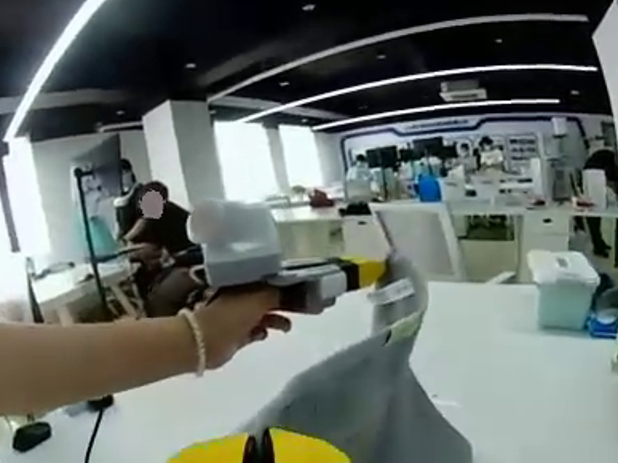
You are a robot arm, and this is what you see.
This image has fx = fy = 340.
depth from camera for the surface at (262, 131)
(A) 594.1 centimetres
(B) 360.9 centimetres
(A) 594.1 centimetres

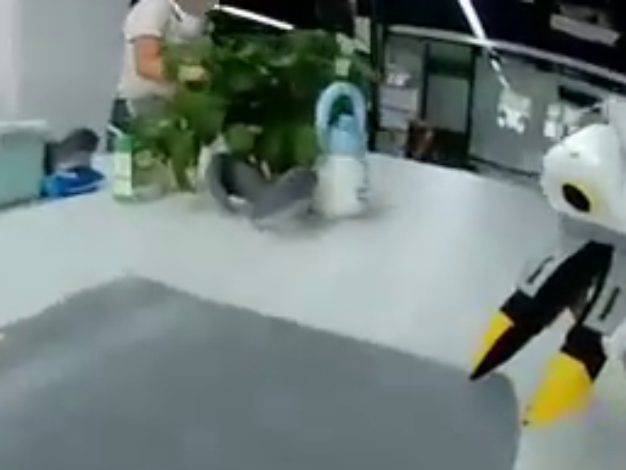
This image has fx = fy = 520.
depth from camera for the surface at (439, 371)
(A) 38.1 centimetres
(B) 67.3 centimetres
(A) 38.1 centimetres

